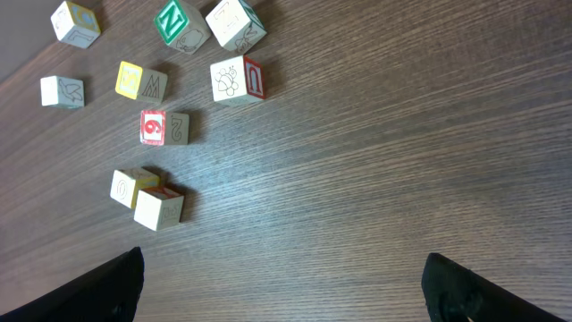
Q1. Which is closer to the camera if you compare point column 228, row 243 and point column 349, row 180?
A1. point column 349, row 180

Q2. Distance of point column 264, row 36 from the lens?
A2. 24.2 cm

Q3. How far is point column 502, row 148 from me, looking through this camera?
A3. 18.0 cm

Q4. What is the distance between point column 349, row 180 and point column 264, row 36, measured point to point?
A4. 13.8 cm

Q5. Need depth of point column 330, row 244 from the camera.
A5. 22.7 cm

Q6. Given point column 441, row 44 and point column 151, row 209, return the one farther from the camera.
A6. point column 151, row 209

Q7. Tell me the distance between point column 330, row 244 and point column 441, row 44.
A7. 16.2 cm

